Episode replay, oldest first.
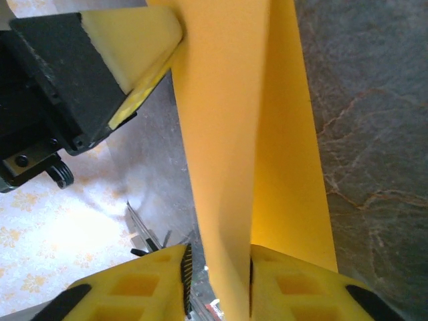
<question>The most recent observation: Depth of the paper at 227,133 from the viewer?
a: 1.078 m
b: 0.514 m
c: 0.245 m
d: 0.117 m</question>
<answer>d</answer>
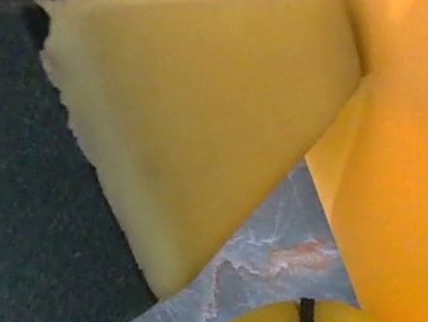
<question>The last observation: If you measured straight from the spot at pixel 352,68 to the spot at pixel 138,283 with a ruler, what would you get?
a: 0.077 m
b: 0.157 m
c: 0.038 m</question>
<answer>c</answer>
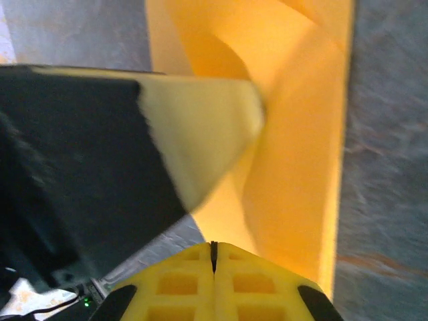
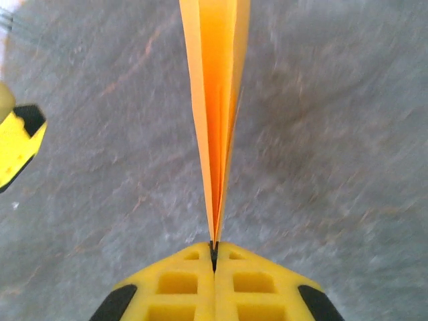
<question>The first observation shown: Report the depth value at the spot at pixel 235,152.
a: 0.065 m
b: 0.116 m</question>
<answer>b</answer>
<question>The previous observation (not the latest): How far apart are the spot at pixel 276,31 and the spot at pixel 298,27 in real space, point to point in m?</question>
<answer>0.007 m</answer>
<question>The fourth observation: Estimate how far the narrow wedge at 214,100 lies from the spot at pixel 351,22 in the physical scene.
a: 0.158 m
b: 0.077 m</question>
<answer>a</answer>
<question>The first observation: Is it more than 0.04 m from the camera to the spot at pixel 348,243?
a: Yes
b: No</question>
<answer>a</answer>
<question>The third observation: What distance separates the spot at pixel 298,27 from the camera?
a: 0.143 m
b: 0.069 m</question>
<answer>b</answer>
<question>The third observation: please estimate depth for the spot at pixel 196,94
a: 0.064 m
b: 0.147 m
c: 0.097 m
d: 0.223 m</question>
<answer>a</answer>
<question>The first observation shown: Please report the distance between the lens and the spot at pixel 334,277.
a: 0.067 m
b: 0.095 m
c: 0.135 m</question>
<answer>a</answer>
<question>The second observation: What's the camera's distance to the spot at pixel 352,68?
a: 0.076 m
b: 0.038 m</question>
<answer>a</answer>
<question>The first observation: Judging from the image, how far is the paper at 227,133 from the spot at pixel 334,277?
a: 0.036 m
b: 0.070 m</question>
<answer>b</answer>
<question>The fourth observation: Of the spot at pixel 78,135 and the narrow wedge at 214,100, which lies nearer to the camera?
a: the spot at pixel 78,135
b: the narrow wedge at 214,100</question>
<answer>b</answer>
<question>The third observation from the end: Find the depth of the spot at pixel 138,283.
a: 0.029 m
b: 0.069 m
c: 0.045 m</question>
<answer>b</answer>
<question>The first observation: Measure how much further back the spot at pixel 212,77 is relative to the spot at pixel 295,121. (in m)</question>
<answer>0.030 m</answer>
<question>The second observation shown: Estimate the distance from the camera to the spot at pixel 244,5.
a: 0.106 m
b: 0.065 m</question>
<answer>b</answer>
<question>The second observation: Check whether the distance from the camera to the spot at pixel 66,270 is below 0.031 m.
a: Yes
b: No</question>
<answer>b</answer>
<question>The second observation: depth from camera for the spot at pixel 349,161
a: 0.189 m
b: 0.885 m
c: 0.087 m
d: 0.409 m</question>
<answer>c</answer>
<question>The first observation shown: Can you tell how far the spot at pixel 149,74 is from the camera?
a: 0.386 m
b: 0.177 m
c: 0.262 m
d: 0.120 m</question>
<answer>d</answer>
